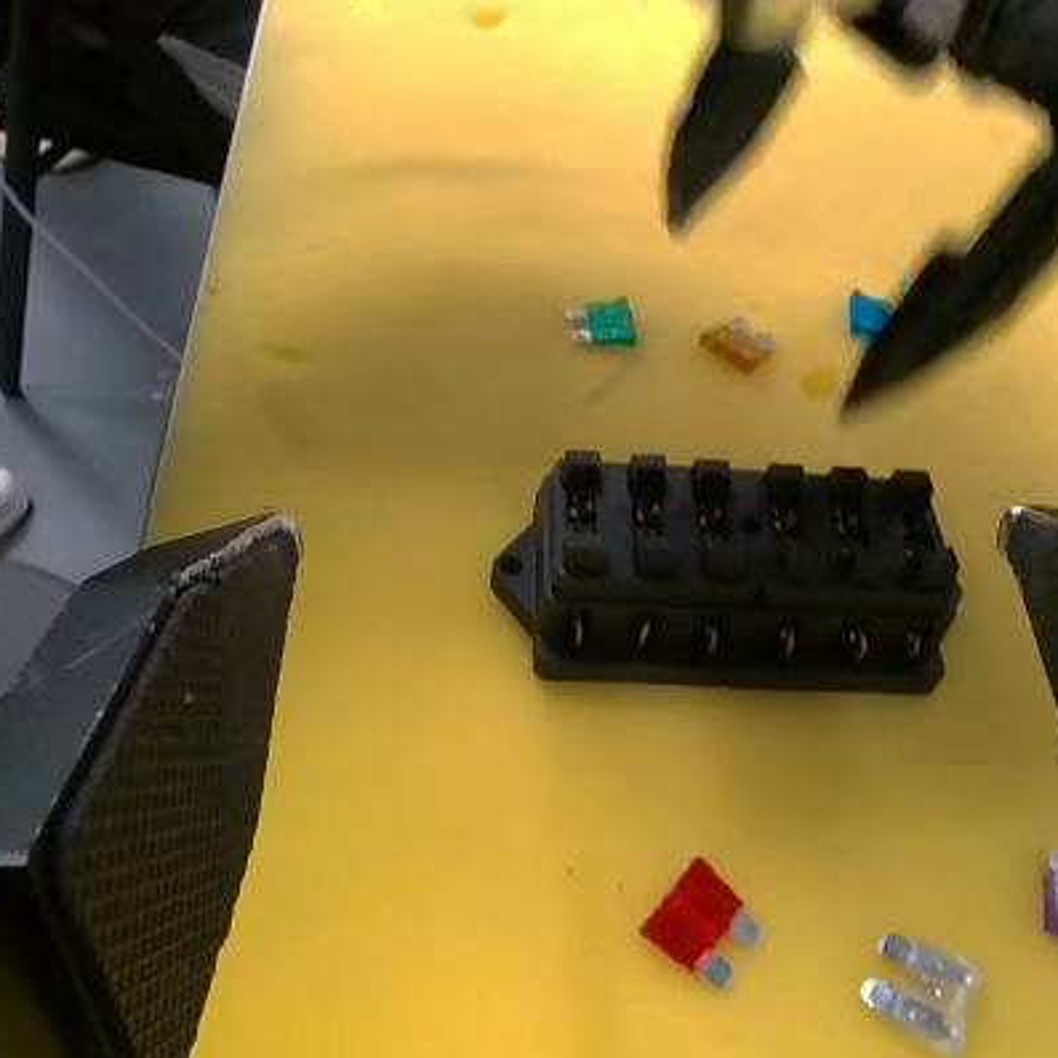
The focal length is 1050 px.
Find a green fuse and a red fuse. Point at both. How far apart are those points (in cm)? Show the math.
Green fuse: at (600, 321), depth ≈ 32.0 cm
Red fuse: at (702, 912), depth ≈ 20.0 cm
Offset across the image ≈ 13.0 cm
Depth offset = 32.0 - 20.0 = 12.0 cm
Total distance = sqrt(offset across the image^2 + depth offset^2) = sqrt(13.0^2 + 12.0^2) = 17.7 cm
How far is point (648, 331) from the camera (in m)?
0.321
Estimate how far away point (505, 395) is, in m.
0.298
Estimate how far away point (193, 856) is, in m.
0.073
